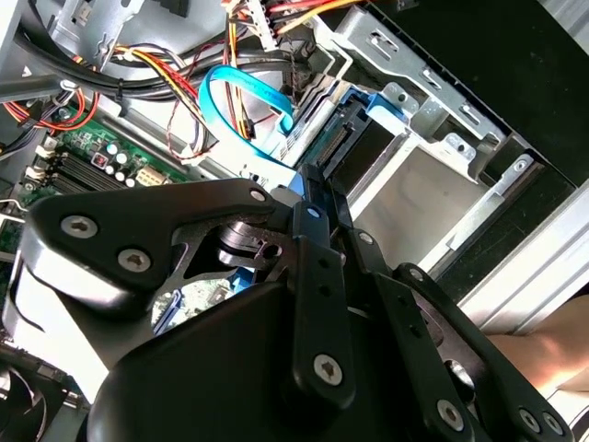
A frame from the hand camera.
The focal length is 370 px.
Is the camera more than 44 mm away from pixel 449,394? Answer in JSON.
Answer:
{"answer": true}
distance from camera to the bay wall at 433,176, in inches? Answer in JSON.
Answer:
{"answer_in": 9.5}
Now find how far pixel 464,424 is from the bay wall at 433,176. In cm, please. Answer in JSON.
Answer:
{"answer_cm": 19.7}
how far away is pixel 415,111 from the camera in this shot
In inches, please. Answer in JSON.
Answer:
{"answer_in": 6.0}
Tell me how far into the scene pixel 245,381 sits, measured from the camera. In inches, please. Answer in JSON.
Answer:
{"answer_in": 2.6}
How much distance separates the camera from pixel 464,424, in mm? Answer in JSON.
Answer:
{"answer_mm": 66}
